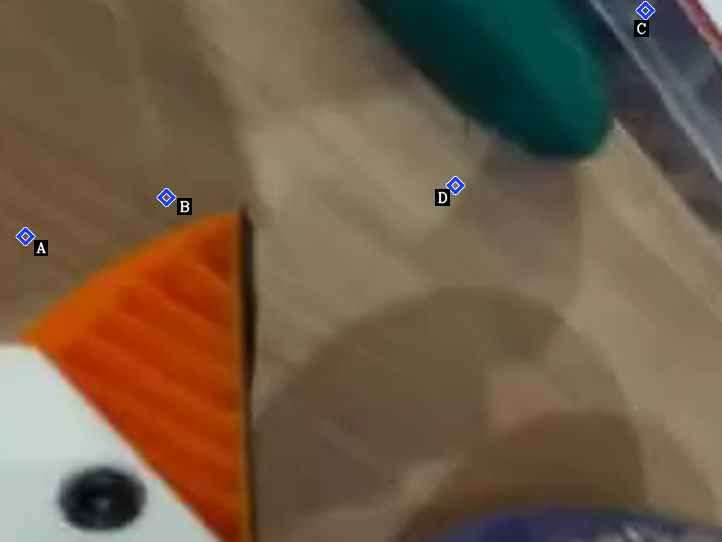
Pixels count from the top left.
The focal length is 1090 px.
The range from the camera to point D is 0.283 m.
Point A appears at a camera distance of 0.225 m.
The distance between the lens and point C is 0.264 m.
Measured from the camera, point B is 0.241 m away.
